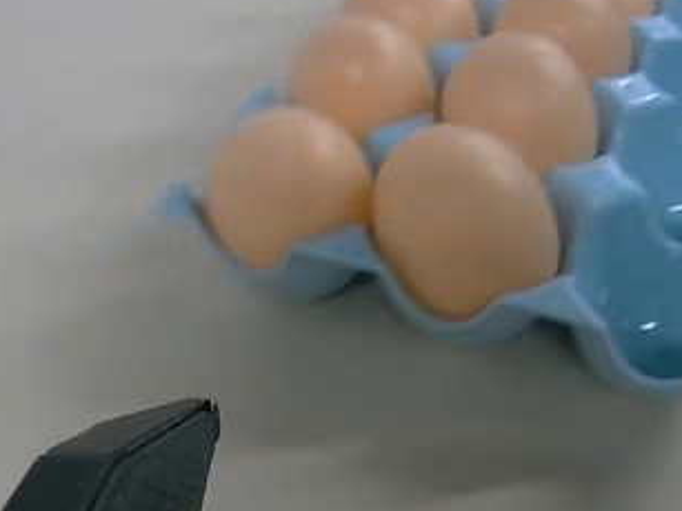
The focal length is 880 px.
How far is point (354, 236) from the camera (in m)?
0.187
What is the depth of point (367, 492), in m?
0.176
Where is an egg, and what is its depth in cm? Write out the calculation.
Position in the image: (463, 214)
Edges: (386, 255), (537, 179)
Size in the image = sqrt((537 - 386)^2 + (255 - 179)^2) = 169 px
Physical size: about 3.5 cm
Depth = focal length * physical size / size in the image = 880 * 3.5 / 169 = 18.2 cm
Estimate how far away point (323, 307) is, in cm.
22.1
